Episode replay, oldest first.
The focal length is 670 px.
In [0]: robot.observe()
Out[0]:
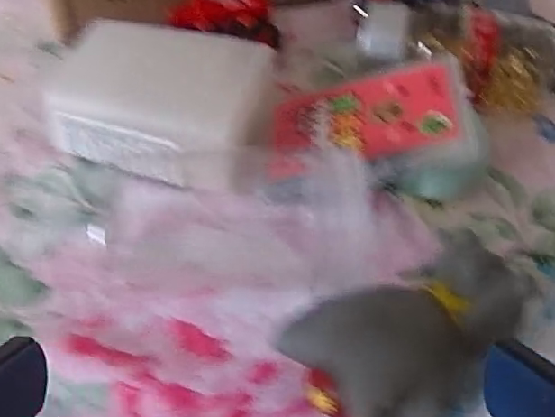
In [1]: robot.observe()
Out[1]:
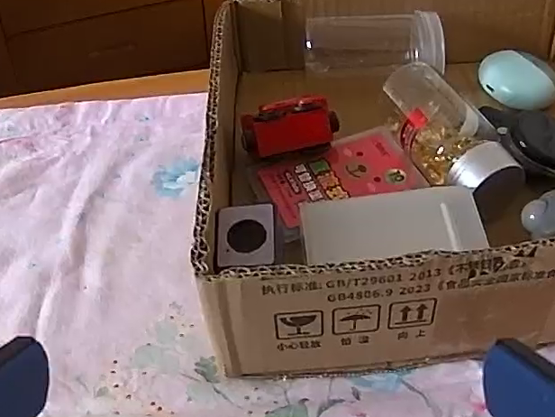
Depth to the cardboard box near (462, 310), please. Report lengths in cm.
27.5
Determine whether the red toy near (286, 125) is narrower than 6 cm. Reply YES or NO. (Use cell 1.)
YES.
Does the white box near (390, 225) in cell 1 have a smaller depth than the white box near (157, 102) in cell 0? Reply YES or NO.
NO.
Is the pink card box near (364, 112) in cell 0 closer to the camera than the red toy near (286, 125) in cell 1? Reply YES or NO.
YES.
